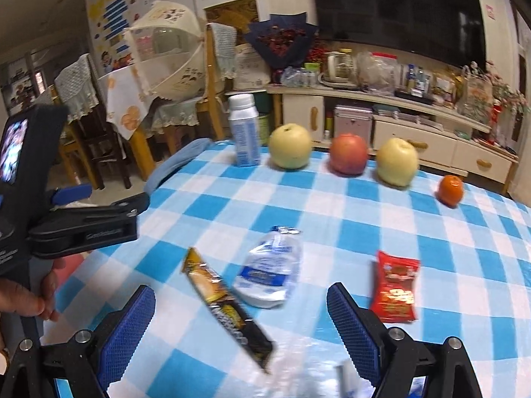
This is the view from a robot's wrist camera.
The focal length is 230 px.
How far apart are the long coffee sachet at (227, 309) and the yellow apple at (289, 146) in real space, point to point? 283 mm
How wide is the white milk bottle at (244, 129), so I know how far to open the claw? 49 mm
what's the real distance the white milk bottle at (244, 129) to the flattened plastic bottle at (269, 267) 263 mm
Distance, the red apple at (348, 153) to the red snack packet at (394, 285)? 238 mm
